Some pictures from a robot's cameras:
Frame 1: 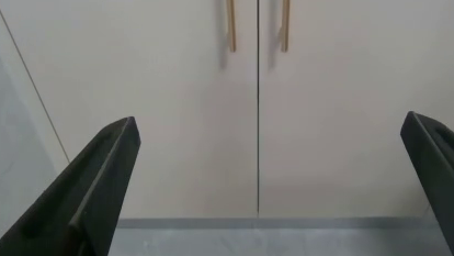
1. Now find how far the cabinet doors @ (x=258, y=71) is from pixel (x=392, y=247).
631 mm.
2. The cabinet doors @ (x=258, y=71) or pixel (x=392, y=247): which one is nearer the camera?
The cabinet doors @ (x=258, y=71).
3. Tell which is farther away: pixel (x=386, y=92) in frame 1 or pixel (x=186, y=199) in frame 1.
Pixel (x=186, y=199) in frame 1.
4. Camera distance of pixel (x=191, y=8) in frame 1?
556 mm.
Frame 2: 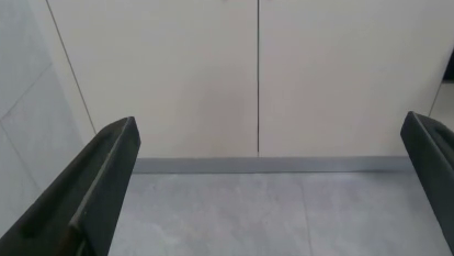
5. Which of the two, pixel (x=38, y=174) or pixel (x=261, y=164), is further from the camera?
Pixel (x=261, y=164).
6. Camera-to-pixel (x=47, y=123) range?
762 mm.
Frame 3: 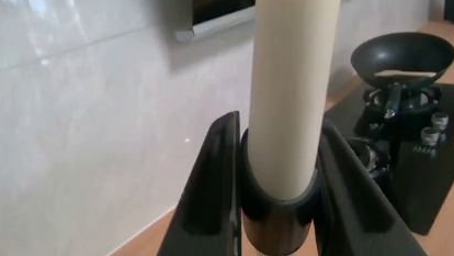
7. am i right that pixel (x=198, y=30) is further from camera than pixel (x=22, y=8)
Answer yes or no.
Yes.
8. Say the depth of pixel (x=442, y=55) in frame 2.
735 mm.
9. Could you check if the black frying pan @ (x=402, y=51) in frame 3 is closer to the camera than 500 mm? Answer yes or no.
No.
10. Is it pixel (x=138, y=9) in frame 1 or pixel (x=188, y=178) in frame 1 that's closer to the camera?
Pixel (x=138, y=9) in frame 1.
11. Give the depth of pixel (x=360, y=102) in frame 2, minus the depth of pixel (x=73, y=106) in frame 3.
167 mm.
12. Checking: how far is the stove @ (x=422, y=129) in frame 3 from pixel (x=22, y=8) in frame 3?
881 mm.
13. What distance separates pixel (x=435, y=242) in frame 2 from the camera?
826 mm.
